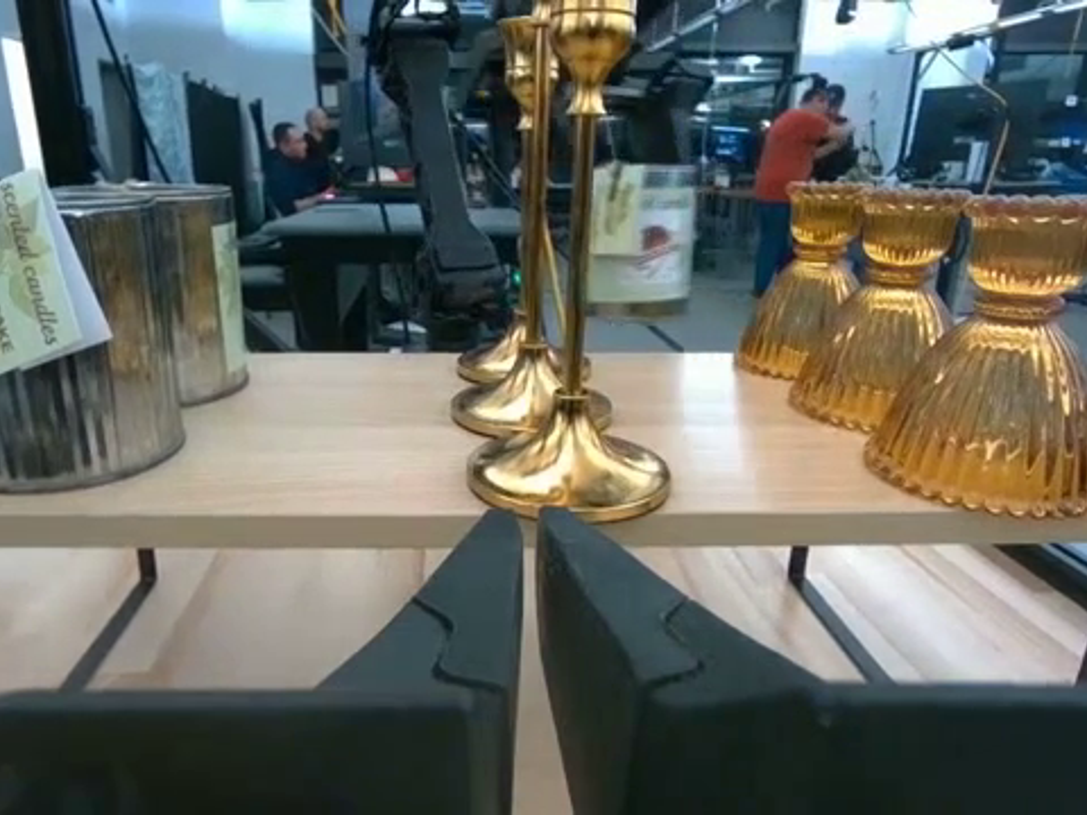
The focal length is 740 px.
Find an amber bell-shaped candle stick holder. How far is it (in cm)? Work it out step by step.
Position in the image: (988, 442)
Edge pixels: (986, 511), (1003, 197)
Size in the image = sqrt((1003 - 986)^2 + (511 - 197)^2) = 314 px
Actual size ≈ 9.8 cm
Depth = focal length * actual size / size in the image = 740 * 9.8 / 314 = 23.1 cm
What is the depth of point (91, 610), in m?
0.430
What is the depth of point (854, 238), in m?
0.343
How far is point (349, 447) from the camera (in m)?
0.278
